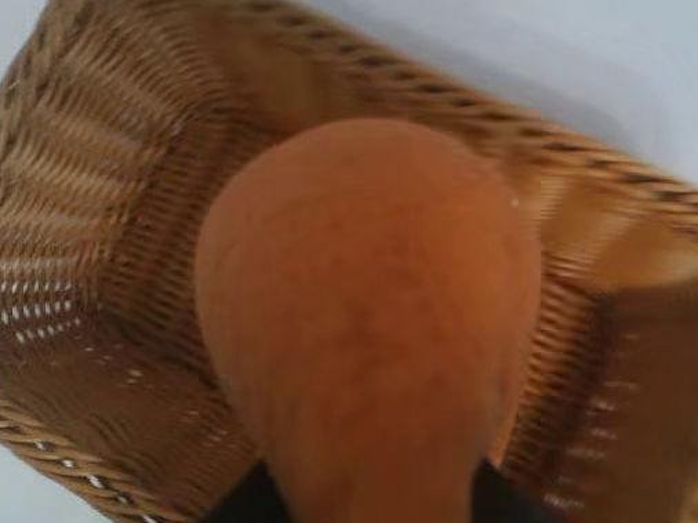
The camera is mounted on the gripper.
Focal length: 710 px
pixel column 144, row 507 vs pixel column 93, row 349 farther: Pixel column 93, row 349
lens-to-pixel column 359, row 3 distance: 31.8 cm
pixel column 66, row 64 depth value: 25.2 cm
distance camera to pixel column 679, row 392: 23.7 cm
